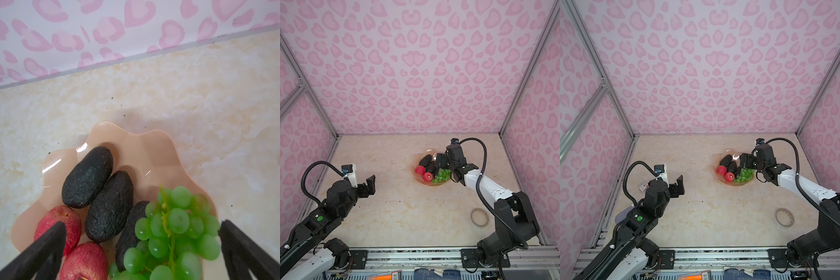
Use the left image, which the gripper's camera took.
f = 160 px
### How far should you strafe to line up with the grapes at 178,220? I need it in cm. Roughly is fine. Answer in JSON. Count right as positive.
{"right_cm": 3}

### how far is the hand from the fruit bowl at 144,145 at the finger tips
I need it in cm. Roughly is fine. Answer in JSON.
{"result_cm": 14}

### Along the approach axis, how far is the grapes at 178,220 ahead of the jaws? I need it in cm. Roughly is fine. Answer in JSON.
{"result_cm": 3}

